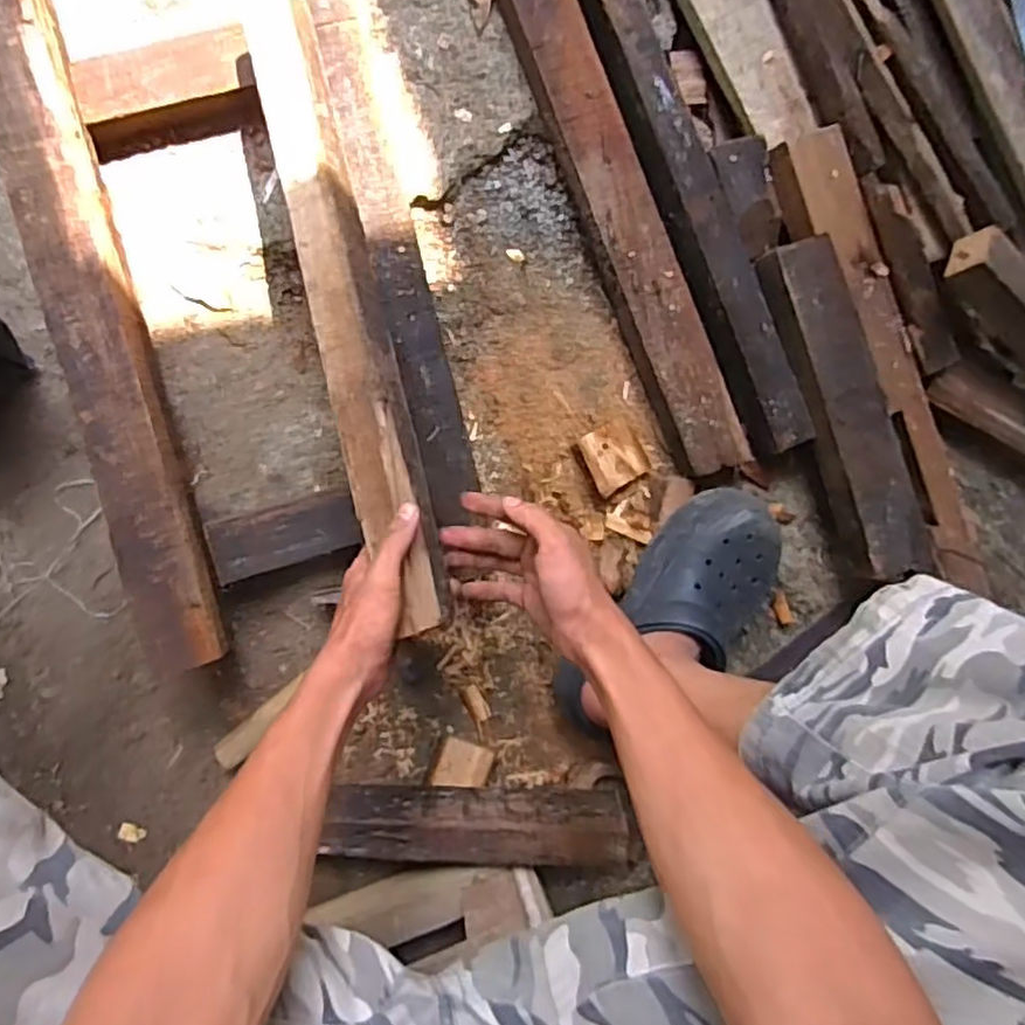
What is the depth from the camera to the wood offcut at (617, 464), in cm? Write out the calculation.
Edge pixels: (598, 427), (627, 486)
Real size across the line of sight ~ 6.7 cm
Apparent size = sqrt((627 - 598)**2 + (486 - 427)**2) = 66 px
Focal length ~ 750 px
Depth = focal length * real size / apparent size = 750 * 6.7 / 66 = 76.1 cm
